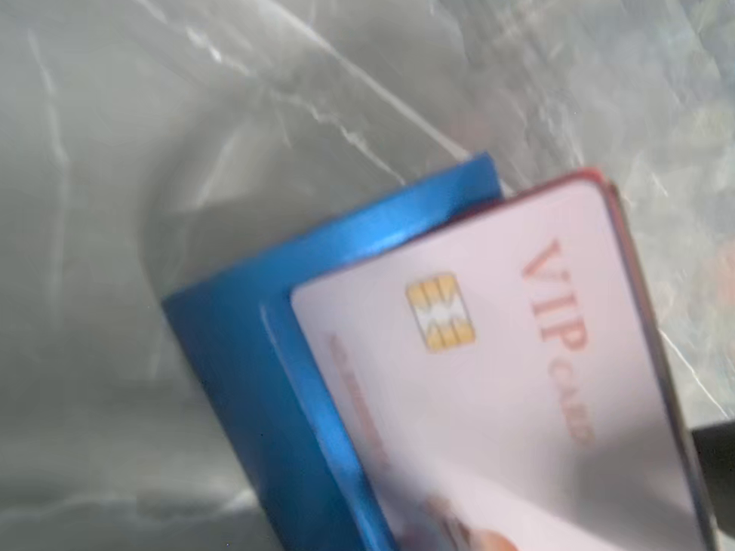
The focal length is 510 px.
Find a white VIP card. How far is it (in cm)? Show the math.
Position in the image: (494, 373)
Endpoints: (391, 528), (669, 413)
Span in pixels = √((669 - 391)² + (528 - 413)²) = 301 px
True span ≈ 5.1 cm
Depth = focal length · true span / span in pixels = 510 · 5.1 / 301 = 8.6 cm
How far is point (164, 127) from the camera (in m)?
0.09
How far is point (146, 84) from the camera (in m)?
0.09
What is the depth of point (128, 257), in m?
0.09
